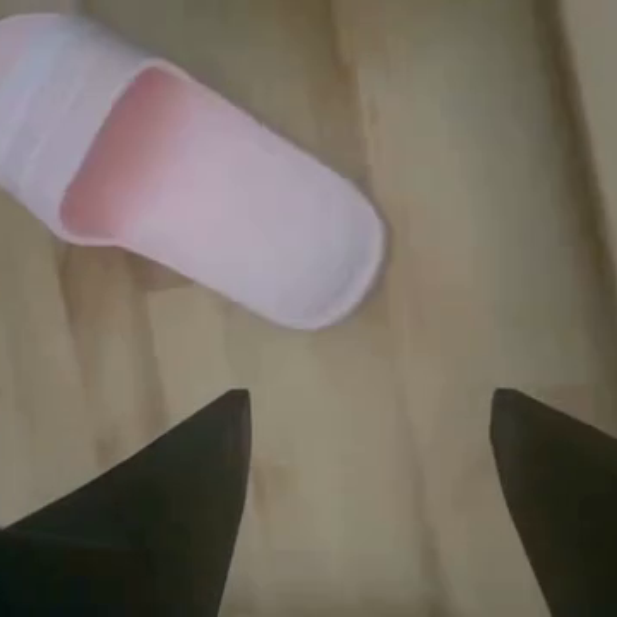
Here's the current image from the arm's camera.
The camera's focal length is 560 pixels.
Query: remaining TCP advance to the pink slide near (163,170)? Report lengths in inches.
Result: Around 7.2 inches.
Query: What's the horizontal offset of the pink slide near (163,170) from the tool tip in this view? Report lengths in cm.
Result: Left: 9.0 centimeters.
